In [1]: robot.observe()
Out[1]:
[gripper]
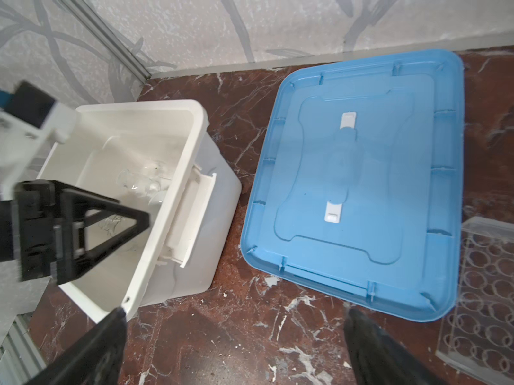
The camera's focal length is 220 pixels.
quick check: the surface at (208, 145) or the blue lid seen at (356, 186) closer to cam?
From the camera's viewpoint, the closer of the surface at (208, 145) and the blue lid seen at (356, 186) is the surface at (208, 145).
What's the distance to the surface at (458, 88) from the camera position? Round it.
Seen from the camera, the surface at (458, 88) lies at a depth of 12 inches.
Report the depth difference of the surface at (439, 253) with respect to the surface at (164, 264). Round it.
With the surface at (164, 264) set to zero depth, the surface at (439, 253) sits at 2 inches.
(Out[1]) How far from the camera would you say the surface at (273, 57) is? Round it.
In camera coordinates, the surface at (273, 57) has a depth of 19 inches.
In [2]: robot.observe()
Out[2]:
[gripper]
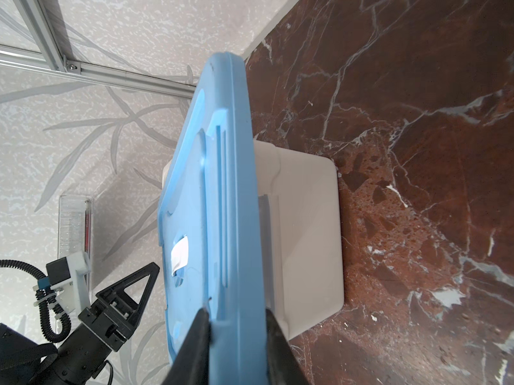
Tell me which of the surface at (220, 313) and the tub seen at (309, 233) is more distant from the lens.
Comparing how far the surface at (220, 313) and the tub seen at (309, 233) are from the camera, the farther is the tub seen at (309, 233).
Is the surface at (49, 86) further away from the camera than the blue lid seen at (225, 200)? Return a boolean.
true
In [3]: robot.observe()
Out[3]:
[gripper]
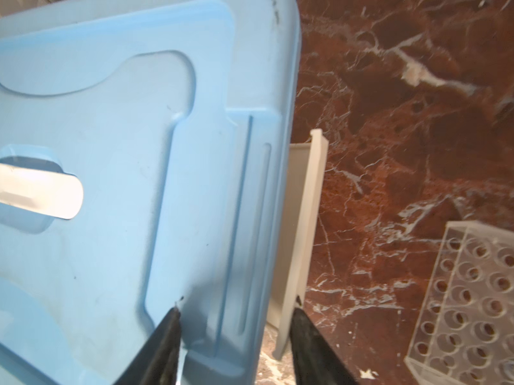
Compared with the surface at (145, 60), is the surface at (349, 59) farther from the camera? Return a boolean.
true
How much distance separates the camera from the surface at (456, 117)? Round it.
The distance between the lens and the surface at (456, 117) is 9 inches.
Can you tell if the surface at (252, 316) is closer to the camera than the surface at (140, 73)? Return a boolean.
true
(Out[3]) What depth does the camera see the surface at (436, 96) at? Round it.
Looking through the camera, the surface at (436, 96) is about 10 inches away.
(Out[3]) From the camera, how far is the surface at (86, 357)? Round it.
The surface at (86, 357) lies at roughly 4 inches from the camera.
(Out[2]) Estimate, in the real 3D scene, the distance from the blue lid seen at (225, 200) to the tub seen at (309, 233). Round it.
The Euclidean distance from the blue lid seen at (225, 200) to the tub seen at (309, 233) measures 7 inches.
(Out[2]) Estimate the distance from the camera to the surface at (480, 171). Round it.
Looking through the camera, the surface at (480, 171) is about 8 inches away.
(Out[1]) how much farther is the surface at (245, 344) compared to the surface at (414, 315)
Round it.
The depth of the surface at (245, 344) minus the depth of the surface at (414, 315) comes out to 2 inches.
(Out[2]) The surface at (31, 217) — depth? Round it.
From where the picture was taken, the surface at (31, 217) is about 19 inches away.
